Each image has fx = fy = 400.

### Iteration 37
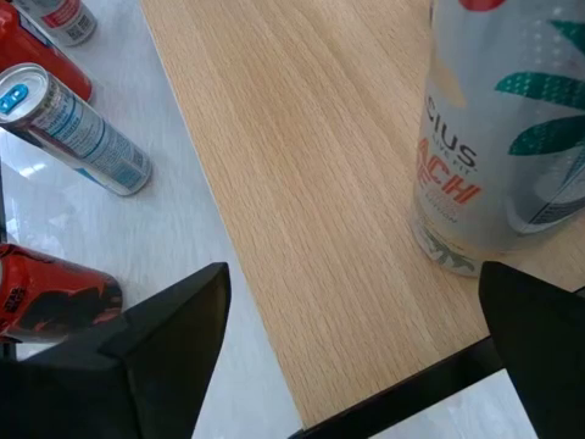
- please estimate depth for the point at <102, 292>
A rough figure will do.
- Approx. 34 cm
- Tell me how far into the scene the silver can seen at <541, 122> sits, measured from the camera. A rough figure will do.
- Approx. 7 cm

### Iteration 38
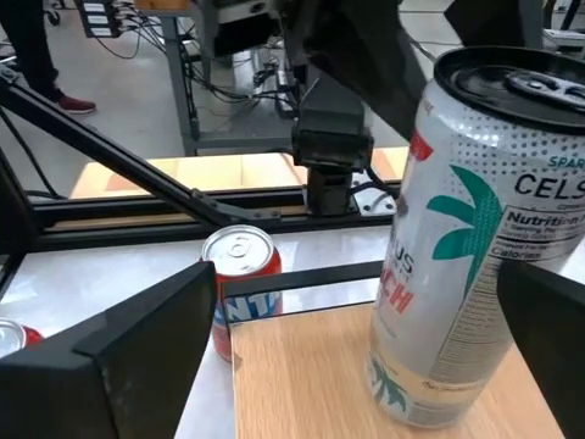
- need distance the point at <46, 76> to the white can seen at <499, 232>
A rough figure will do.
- Approx. 257 cm
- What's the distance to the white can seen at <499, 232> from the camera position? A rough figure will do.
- Approx. 10 cm
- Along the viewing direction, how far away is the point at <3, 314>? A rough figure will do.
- Approx. 41 cm
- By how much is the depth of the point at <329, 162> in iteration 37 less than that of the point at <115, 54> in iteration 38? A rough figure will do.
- 281 cm
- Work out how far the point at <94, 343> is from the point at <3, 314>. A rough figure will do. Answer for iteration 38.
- Approx. 44 cm

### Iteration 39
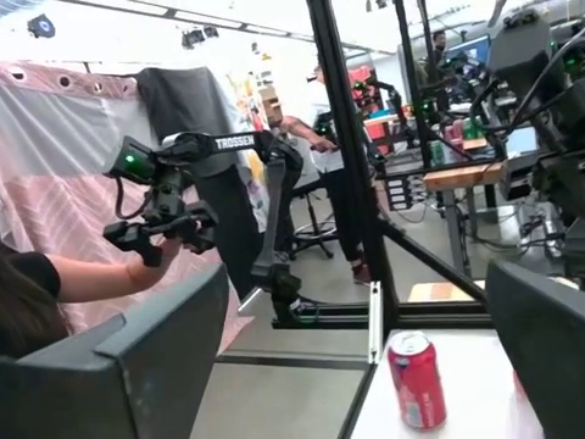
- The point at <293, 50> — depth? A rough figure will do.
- Approx. 413 cm
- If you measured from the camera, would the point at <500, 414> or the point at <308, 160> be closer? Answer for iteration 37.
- The point at <308, 160>
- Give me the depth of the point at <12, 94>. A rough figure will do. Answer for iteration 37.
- Approx. 30 cm
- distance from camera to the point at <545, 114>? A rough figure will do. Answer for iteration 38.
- Approx. 9 cm
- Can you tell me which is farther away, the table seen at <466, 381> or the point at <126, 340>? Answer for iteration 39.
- The table seen at <466, 381>
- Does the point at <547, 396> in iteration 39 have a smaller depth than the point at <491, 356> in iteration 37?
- Yes
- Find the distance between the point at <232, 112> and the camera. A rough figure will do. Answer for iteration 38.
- Approx. 213 cm
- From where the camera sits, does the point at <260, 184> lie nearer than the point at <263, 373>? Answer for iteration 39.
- No
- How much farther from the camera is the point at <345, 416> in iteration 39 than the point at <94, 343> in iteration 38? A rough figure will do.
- 57 cm
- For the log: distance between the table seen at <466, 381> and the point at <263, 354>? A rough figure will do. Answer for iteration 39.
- Approx. 196 cm
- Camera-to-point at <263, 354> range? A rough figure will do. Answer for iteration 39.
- Approx. 242 cm
